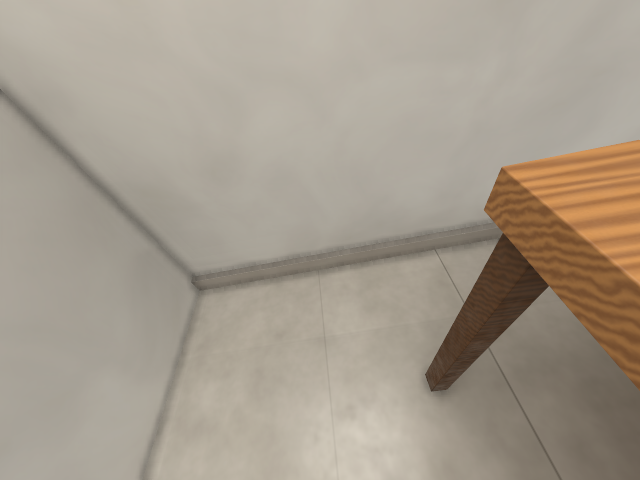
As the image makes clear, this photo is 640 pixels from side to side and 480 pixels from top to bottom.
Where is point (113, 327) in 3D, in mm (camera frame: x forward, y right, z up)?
(728, -631, -267)

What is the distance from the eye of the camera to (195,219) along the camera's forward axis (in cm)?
89.7

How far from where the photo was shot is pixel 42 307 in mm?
569

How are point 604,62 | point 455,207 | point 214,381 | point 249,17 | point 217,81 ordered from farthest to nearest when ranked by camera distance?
1. point 455,207
2. point 214,381
3. point 604,62
4. point 217,81
5. point 249,17

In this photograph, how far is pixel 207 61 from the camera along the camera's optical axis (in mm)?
560

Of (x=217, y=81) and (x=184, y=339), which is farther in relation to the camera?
(x=184, y=339)

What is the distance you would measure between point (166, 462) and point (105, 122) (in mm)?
1022

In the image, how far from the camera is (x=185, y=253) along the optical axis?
102.7cm

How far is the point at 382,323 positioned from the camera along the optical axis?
3.006ft

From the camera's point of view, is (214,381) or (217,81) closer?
(217,81)

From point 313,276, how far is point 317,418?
1.765 feet

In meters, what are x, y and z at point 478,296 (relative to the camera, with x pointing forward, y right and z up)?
(0.371, 0.247, -0.088)

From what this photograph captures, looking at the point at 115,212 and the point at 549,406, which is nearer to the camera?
the point at 549,406

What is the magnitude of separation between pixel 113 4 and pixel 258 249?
780 millimetres

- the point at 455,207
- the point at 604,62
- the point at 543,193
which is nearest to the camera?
the point at 543,193

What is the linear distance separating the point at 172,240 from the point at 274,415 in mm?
751

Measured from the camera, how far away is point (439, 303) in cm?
92.8

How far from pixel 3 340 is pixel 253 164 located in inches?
26.99

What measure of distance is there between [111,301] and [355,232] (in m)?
0.873

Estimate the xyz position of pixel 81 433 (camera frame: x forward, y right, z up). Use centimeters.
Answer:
(59.9, -60.0, -48.7)

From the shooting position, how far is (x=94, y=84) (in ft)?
1.883

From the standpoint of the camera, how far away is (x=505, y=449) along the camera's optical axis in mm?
635

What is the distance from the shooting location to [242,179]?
79.1 cm
